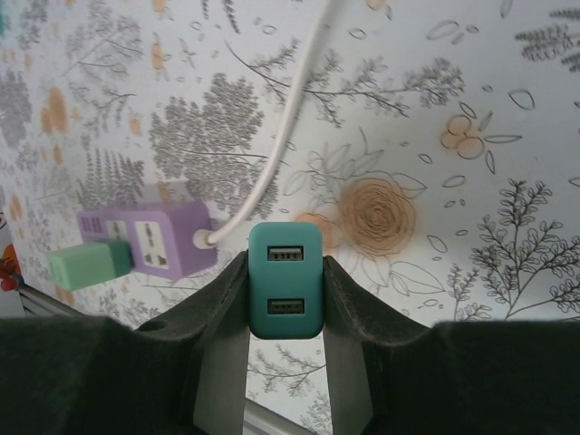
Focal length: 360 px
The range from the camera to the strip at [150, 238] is 24.9 cm.
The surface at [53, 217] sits 46.2 cm from the camera.
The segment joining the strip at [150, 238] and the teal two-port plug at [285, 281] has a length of 16.1 cm.
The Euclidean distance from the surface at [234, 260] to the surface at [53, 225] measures 45.4 cm.
